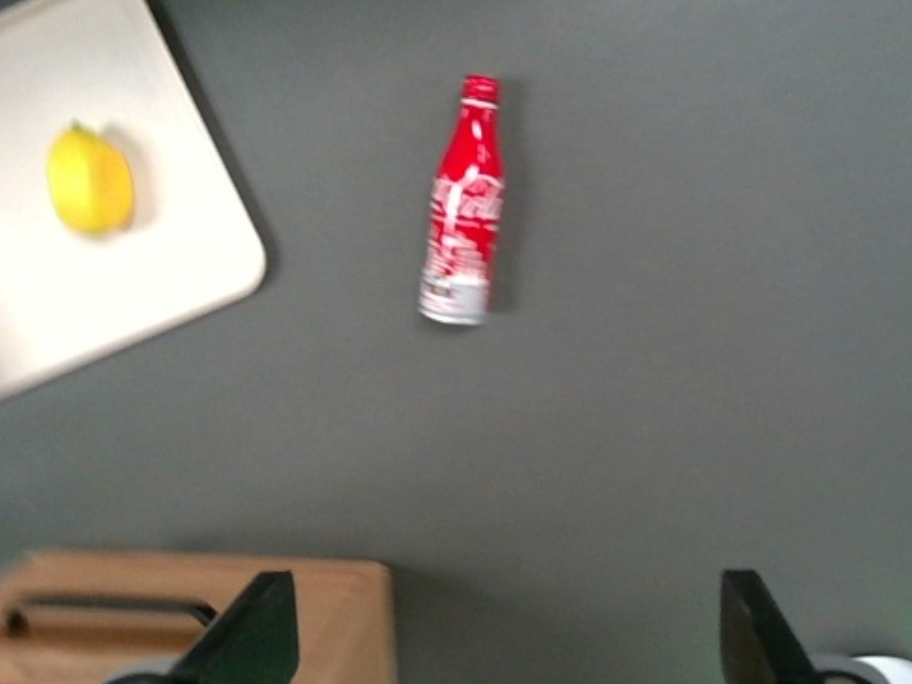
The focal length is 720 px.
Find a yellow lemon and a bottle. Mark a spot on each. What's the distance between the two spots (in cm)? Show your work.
Yellow lemon: pixel (90, 180), depth: about 51.3 cm
Bottle: pixel (469, 184), depth: about 51.4 cm
Gap across the image: about 27.2 cm
Depth gap = 51.4 - 51.3 = 0.1 cm
Distance = sqrt(gap across the image^2 + depth gap^2) = sqrt(27.2^2 + 0.1^2) = 27.2 cm
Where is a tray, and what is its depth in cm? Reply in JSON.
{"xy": [40, 298], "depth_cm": 56.7}
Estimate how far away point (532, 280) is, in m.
0.56
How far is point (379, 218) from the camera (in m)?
0.55
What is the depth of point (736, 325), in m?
0.56
